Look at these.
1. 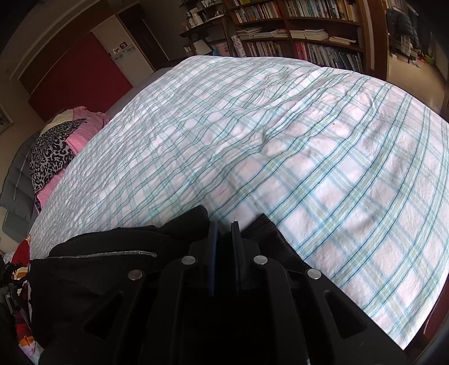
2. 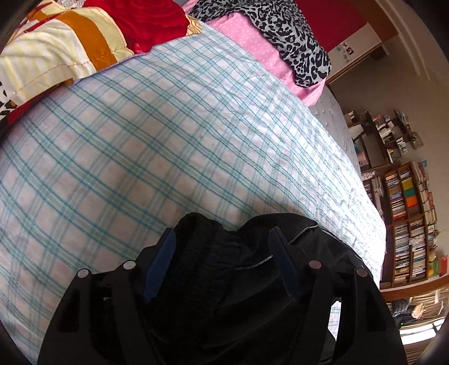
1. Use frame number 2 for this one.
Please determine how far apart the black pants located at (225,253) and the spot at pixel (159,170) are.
Approx. 10.1 cm
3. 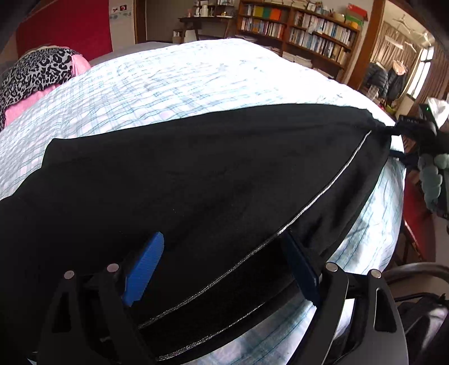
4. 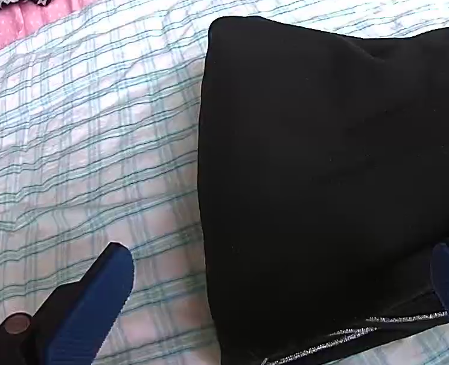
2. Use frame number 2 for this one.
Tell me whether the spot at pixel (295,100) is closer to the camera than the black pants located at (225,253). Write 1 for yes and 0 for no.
0
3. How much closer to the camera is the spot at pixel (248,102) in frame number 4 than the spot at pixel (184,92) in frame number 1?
17.2 cm
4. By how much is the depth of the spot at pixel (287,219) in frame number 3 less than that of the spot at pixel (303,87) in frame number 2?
50.0 cm
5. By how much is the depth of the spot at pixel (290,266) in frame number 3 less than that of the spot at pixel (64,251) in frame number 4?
16.3 cm
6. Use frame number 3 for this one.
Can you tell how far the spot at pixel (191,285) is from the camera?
Approx. 9.8 cm
